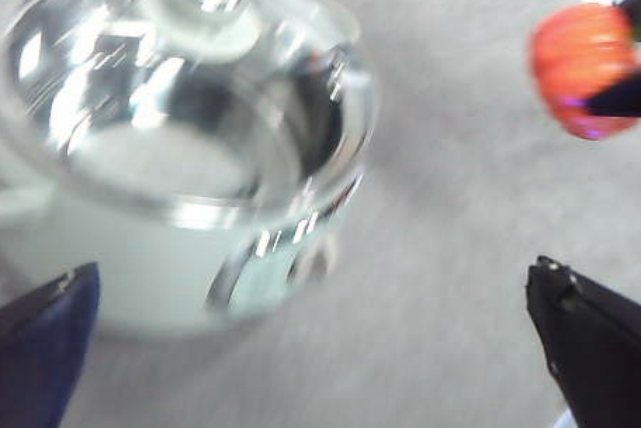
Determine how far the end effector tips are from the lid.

37.4 centimeters

